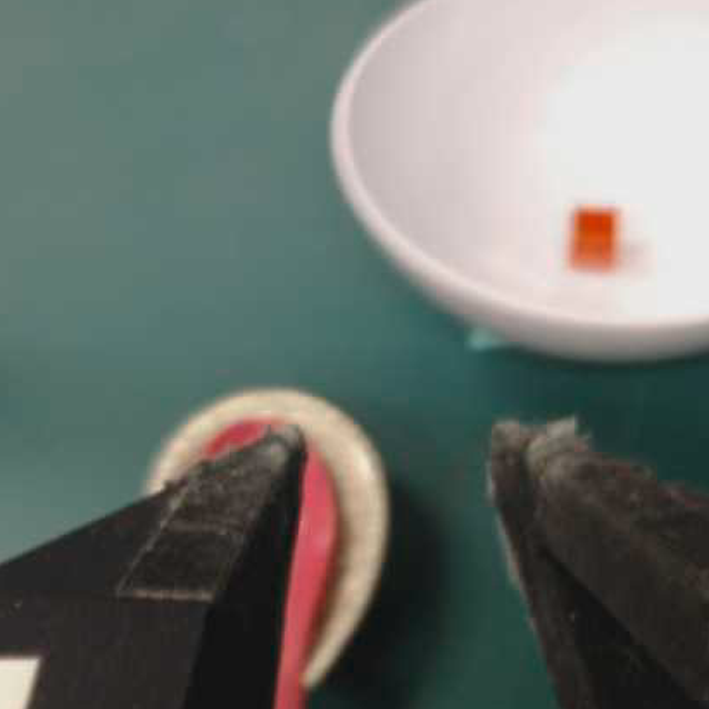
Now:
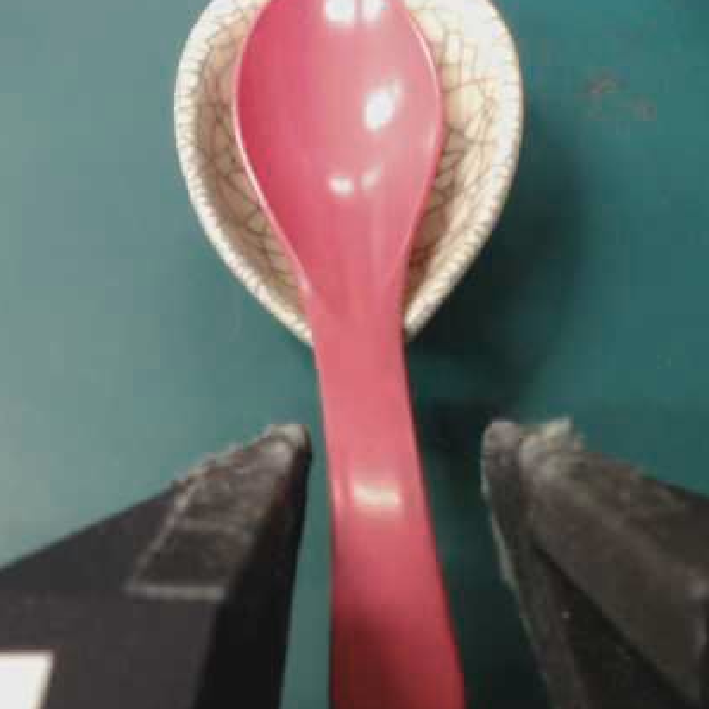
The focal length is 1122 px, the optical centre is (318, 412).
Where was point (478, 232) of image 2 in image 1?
[353, 611]
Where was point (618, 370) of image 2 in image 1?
[463, 696]
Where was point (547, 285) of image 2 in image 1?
[415, 631]
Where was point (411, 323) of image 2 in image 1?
[305, 681]
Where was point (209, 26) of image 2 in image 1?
[172, 458]
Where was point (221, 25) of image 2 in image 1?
[180, 455]
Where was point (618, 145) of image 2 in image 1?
[468, 519]
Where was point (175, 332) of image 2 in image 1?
hidden
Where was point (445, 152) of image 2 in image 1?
[338, 540]
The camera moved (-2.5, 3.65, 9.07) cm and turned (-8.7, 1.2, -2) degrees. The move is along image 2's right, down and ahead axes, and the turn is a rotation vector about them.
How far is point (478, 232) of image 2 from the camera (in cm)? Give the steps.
Match in image 1: (353, 611)
Lens distortion: small
Corrected for the turn = (353, 611) rotated by (8.7, -1.2, 2) degrees = (325, 439)
Shift in y = 439 - 232 = 207 px
Pixels from centre = 439 - 412 = 27 px
Depth = (focal length × move down - pixels from centre × move ahead) / shift = (1122 × 3.65 - 27 × 9.07) / 207 = (4095.3 - 244.89) / 207 = 3850.41 / 207 = 18.6 cm
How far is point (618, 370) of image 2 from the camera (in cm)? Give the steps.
Match in image 1: (463, 696)
Lens distortion: small
Corrected for the turn = (463, 696) rotated by (8.7, -1.2, 2) degrees = (429, 524)
Shift in x = 429 - 618 = -189 px
Pixels from centre = 429 - 318 = 111 px
Depth = (focal length × move right - pixels from centre × move ahead) / shift = (1122 × (-2.5) - 111 × 9.07) / (-189) = (-2805 - 1006.77) / (-189) = -3811.77 / (-189) = 20.2 cm
